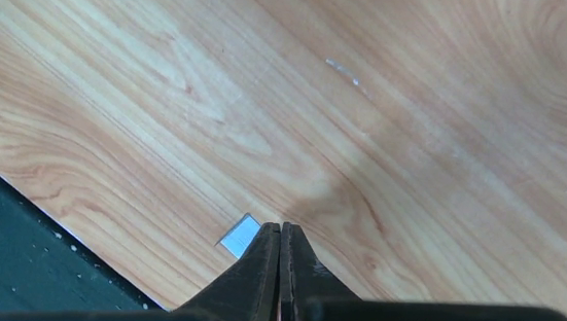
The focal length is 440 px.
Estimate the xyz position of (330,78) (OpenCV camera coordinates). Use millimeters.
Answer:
(15, -26, 143)

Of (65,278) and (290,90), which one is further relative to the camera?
(65,278)

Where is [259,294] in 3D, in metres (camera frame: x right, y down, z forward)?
(-0.005, 0.026, 0.086)

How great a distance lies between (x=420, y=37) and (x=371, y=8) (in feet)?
0.055

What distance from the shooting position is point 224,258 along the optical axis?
0.167 metres

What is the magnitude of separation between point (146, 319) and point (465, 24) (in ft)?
0.420

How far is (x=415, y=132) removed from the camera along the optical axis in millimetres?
142

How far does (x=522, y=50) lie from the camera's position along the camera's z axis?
130 millimetres

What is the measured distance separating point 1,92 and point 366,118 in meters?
0.136

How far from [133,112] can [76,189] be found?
4.1 centimetres

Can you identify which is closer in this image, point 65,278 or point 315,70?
point 315,70

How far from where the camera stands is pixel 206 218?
16.4 centimetres

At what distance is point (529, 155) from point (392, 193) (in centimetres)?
4.3

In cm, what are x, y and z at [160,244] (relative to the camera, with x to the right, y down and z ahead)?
(-4.8, 3.3, 17.0)

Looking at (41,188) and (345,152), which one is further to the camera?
(41,188)

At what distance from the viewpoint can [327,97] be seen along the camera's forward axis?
5.68 inches

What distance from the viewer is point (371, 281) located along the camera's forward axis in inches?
6.20

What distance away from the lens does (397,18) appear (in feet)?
0.441

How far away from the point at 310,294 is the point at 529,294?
0.102m

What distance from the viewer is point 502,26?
13.0 cm

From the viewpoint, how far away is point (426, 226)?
0.488 ft
